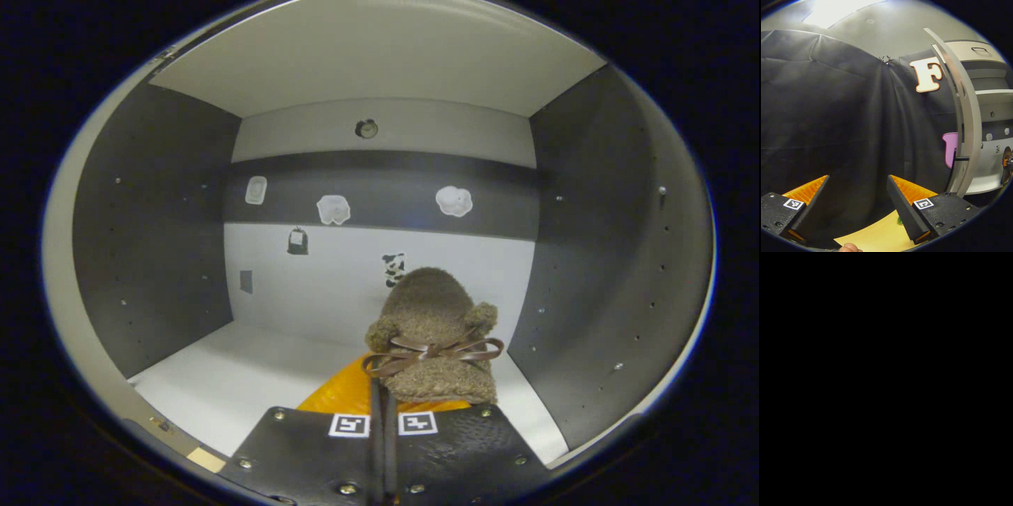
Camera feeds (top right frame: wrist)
Input: What's the 3D distance the point at x=835, y=163 to the point at x=868, y=128? I need it in mm.
Output: 238 millimeters
Input: What's the 3D distance the point at x=807, y=169 to the point at x=943, y=69? I need it in mm.
Output: 614 millimeters
Input: What's the 3D distance the point at x=813, y=85 to the point at x=891, y=141? I need it in mm.
Output: 525 millimeters
Input: Could you estimate how far the point at x=813, y=85 is from the camera? I need it in mm.
Output: 293 millimeters
Input: the depth at the point at x=835, y=163? I need it in mm.
Output: 345 millimeters
Input: Assess if the point at x=891, y=141 is at a larger distance from the camera than the point at x=943, y=69. Return a boolean.
Output: True
